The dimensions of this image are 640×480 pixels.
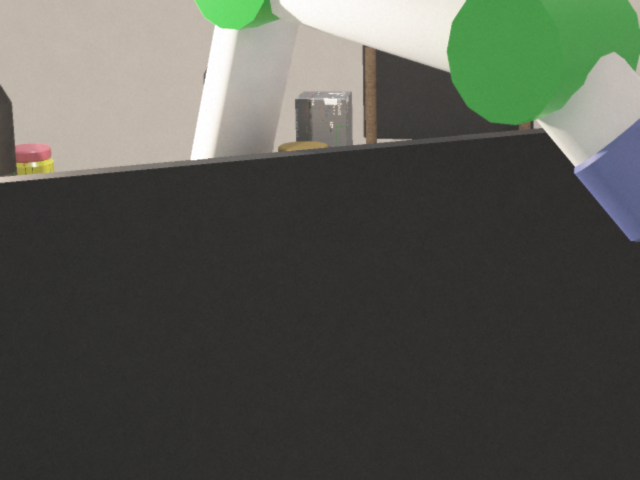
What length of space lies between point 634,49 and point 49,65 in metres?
4.572

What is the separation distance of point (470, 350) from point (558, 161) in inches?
6.92

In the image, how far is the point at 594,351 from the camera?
1.282 m

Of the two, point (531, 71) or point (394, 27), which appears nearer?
point (531, 71)

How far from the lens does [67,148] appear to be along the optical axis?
5370 mm

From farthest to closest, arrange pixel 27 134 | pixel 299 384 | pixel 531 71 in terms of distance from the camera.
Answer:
pixel 27 134, pixel 299 384, pixel 531 71

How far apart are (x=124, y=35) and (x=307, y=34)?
2.211ft

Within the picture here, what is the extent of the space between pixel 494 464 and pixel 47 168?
2.874ft

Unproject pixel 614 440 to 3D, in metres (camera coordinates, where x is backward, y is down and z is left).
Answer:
(-1.312, 0.180, -0.265)

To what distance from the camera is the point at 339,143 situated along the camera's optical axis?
198.8cm

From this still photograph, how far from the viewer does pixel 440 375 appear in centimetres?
123.3

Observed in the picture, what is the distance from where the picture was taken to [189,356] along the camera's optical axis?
3.767 ft

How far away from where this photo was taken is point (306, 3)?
3.488 feet

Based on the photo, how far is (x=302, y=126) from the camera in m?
1.990

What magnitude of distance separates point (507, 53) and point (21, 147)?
1169 mm

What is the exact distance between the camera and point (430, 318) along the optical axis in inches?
47.90

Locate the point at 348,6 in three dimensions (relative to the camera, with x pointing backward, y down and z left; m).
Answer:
(-1.021, -0.163, -0.020)

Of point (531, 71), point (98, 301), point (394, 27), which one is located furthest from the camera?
point (98, 301)

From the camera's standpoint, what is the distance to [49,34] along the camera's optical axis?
17.304 feet

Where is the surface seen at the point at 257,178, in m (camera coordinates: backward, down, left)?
(-1.134, -0.048, 0.049)

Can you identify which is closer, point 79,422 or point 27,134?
point 79,422

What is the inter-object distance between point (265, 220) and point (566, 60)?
0.353m

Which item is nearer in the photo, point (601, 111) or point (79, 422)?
point (601, 111)
